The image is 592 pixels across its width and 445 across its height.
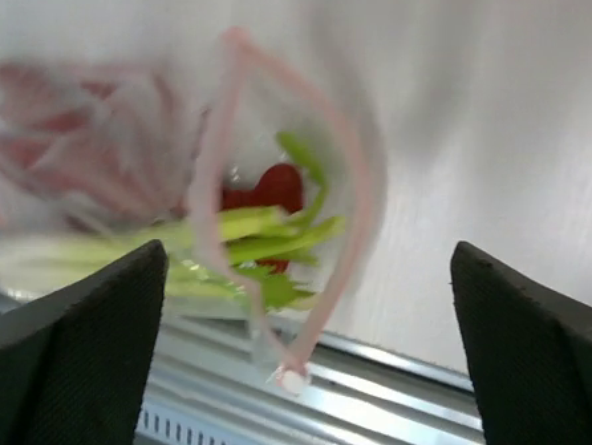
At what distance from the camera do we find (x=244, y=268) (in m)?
0.319

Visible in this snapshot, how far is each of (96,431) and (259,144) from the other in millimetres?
277

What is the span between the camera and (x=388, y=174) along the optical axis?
338 millimetres

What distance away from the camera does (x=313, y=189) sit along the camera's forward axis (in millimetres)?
353

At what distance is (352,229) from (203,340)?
15.6 cm

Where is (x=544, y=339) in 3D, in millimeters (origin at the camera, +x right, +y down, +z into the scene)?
(46, 21, 94)

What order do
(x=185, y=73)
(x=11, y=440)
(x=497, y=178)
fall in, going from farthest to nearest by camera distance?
(x=185, y=73)
(x=497, y=178)
(x=11, y=440)

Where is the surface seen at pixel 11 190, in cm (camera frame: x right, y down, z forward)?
(-24.3, -2.8, 44.4)

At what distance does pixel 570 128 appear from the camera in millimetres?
296

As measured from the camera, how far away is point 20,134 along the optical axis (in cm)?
43.2

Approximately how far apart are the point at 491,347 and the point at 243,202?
10.57 inches

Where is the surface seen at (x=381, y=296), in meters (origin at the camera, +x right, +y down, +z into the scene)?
(0.059, 0.050, 0.357)

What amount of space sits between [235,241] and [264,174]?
68 mm

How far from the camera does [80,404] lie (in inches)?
3.95

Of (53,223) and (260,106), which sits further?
(53,223)

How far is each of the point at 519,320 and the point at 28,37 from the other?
0.439 m

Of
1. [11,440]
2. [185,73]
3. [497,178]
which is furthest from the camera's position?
[185,73]

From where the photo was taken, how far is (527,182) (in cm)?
31.0

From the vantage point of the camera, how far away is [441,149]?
1.062 ft

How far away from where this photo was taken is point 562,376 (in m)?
0.088

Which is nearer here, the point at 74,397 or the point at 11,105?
the point at 74,397

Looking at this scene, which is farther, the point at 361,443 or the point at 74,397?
the point at 361,443

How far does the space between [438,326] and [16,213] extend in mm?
360
